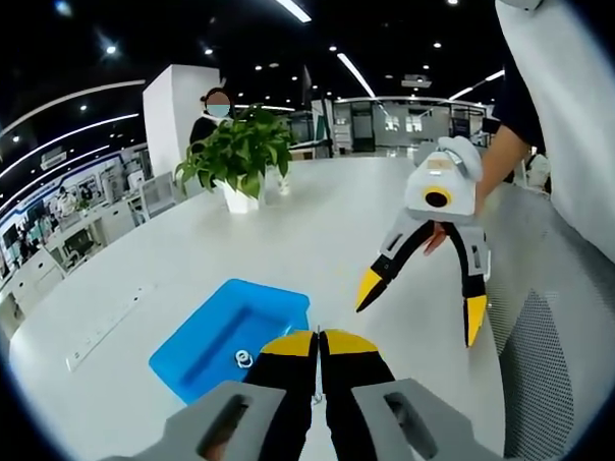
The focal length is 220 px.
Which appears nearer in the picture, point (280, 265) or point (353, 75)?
point (280, 265)

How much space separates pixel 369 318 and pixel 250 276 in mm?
216

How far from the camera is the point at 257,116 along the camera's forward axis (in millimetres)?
586

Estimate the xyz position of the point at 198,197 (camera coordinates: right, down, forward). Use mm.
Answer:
(-601, -179, 1065)

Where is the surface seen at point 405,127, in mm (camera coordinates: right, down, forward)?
(2592, -2769, 4852)

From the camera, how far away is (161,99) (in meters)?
2.308

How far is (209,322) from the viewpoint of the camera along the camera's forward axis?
232 millimetres

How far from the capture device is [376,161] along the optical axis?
55.15 inches

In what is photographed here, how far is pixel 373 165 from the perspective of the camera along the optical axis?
4.152ft

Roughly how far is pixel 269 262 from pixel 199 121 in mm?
1455

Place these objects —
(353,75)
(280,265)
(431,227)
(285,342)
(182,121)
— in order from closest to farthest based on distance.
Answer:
(285,342)
(431,227)
(280,265)
(182,121)
(353,75)

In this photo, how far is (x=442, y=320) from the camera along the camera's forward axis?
0.217 meters

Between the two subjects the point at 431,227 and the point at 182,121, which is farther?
the point at 182,121

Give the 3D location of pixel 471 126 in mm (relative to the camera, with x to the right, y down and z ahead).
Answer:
(4459, -2894, 4094)

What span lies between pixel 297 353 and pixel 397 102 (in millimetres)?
6204

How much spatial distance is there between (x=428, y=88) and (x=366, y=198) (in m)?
5.904

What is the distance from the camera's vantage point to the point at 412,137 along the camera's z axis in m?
4.872

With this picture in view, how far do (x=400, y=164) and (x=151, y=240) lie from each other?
1385 mm

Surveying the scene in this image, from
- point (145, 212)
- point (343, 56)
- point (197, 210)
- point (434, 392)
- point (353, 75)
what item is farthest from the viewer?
point (353, 75)

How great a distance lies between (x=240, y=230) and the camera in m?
0.560

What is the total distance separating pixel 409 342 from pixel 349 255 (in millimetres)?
206

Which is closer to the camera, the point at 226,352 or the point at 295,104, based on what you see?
the point at 226,352

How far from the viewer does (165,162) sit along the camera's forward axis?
2744 mm
